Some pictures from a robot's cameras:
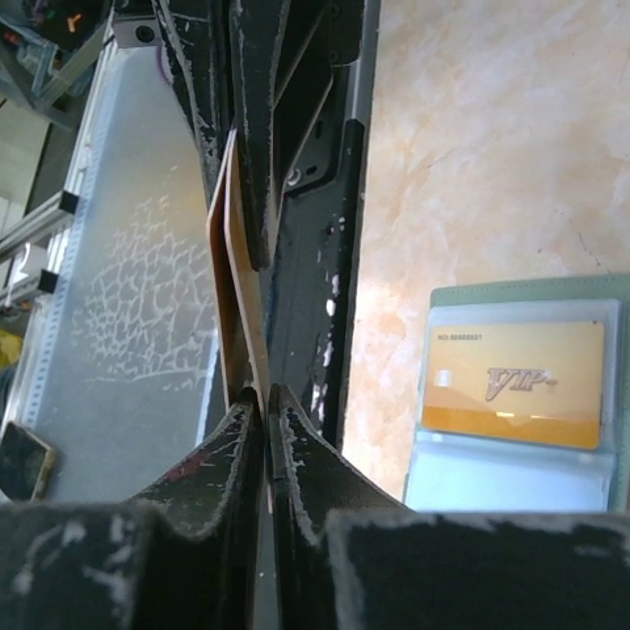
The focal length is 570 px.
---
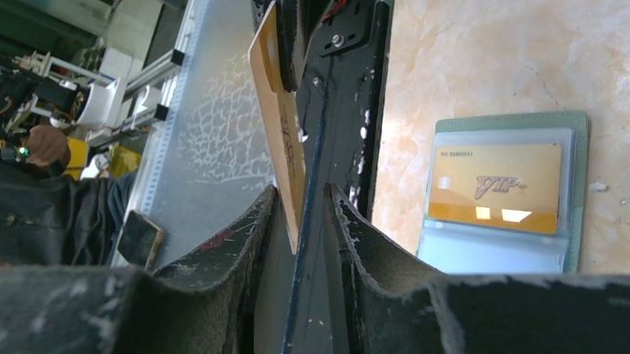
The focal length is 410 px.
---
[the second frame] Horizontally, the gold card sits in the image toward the right.
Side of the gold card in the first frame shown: right.
